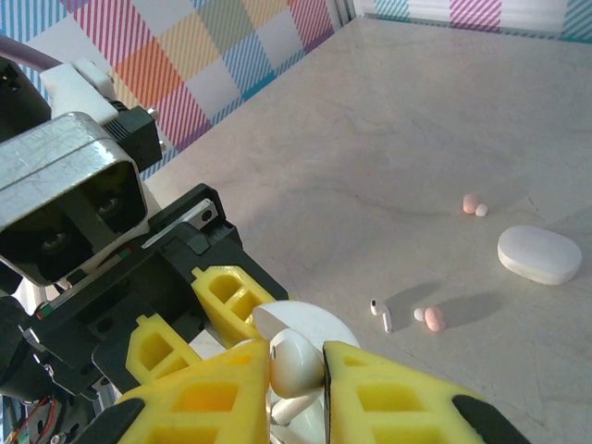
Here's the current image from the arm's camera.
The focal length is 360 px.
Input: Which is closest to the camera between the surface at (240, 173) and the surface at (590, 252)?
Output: Looking at the surface at (240, 173) and the surface at (590, 252), what sits nearer the lens is the surface at (590, 252).
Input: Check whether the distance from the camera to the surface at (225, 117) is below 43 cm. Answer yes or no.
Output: No.
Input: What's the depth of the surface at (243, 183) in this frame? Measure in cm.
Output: The surface at (243, 183) is at a depth of 54.1 cm.
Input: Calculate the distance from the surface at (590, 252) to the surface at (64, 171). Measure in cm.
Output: The direct distance between the surface at (590, 252) and the surface at (64, 171) works out to 38.1 cm.
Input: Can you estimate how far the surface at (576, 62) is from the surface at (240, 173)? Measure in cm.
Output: Measured in 3D, the distance from the surface at (240, 173) to the surface at (576, 62) is 46.3 cm.
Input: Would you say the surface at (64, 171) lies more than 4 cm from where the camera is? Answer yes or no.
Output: Yes.
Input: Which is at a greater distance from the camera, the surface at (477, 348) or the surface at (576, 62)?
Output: Of the pair the surface at (477, 348) and the surface at (576, 62), the one farther out is the surface at (576, 62).
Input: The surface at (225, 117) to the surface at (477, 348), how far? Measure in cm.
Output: A string stretched from the surface at (225, 117) to the surface at (477, 348) would measure 56.5 cm.
